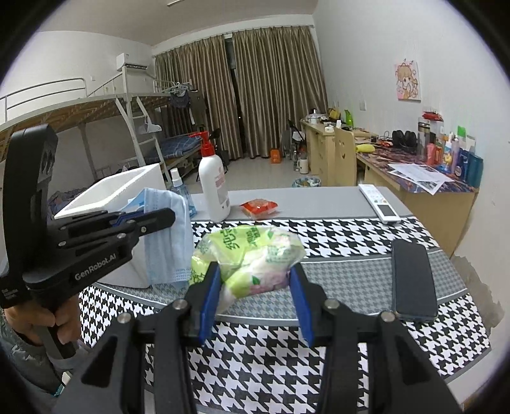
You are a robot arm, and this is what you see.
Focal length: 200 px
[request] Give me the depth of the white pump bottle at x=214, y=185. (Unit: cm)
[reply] 39.1 centimeters from the camera.
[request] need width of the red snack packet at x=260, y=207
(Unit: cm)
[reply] Roughly 7.3 centimeters.
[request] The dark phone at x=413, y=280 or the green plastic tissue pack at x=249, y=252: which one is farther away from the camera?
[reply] The more distant is the dark phone.
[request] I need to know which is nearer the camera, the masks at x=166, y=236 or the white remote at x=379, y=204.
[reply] Closer: the masks
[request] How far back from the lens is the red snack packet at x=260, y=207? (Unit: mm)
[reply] Approximately 420 millimeters.
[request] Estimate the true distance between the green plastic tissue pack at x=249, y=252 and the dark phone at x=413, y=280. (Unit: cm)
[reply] 26.2 centimeters or so.
